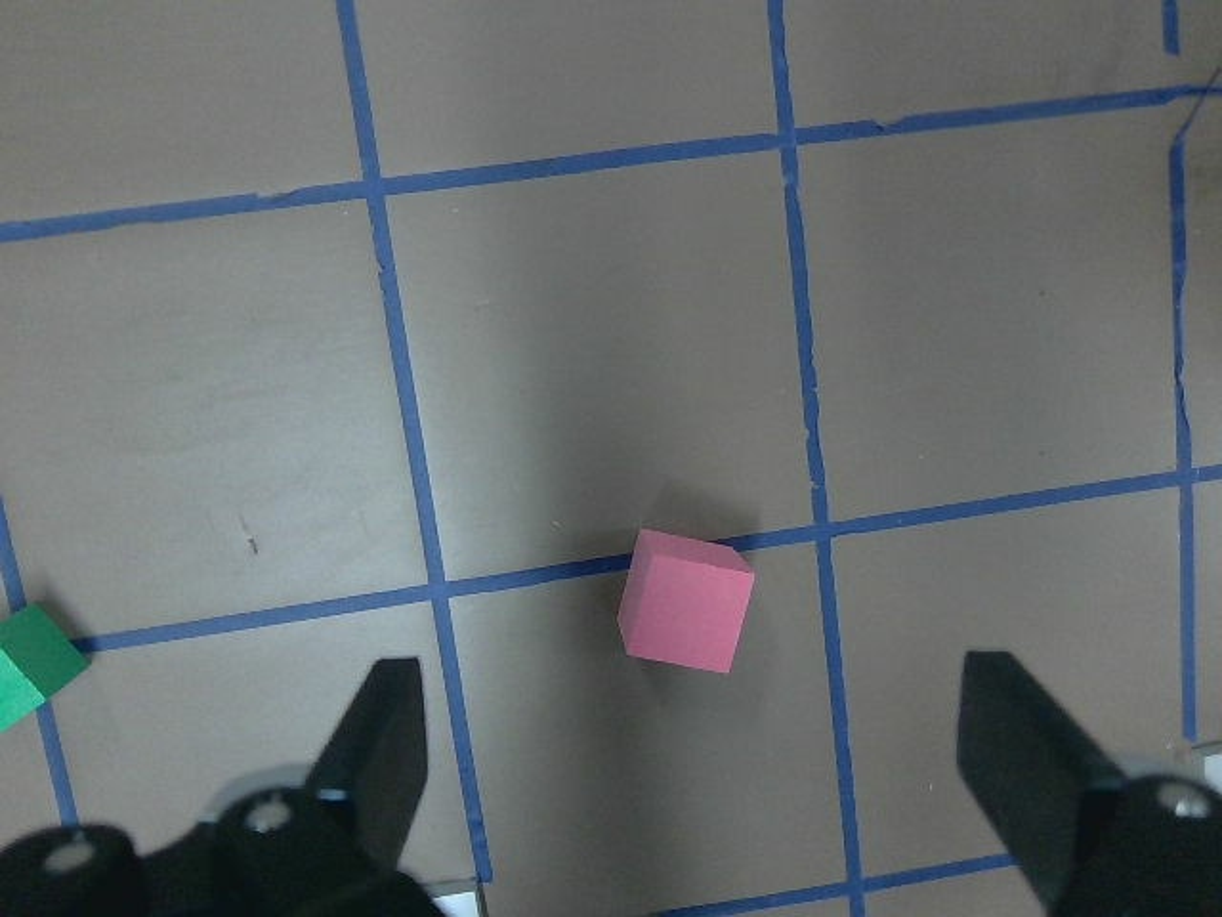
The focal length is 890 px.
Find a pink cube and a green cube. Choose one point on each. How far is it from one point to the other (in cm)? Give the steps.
Pink cube: at (690, 587), depth ≈ 48.5 cm
Green cube: at (41, 660), depth ≈ 49.1 cm
Gap in the image plane ≈ 36.0 cm
Depth gap = 49.1 - 48.5 = 0.6 cm
Total distance = sqrt(gap in the image plane^2 + depth gap^2) = sqrt(36.0^2 + 0.6^2) = 36.0 cm
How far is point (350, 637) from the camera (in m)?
0.531
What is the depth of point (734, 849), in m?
0.576
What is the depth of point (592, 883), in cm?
57.0
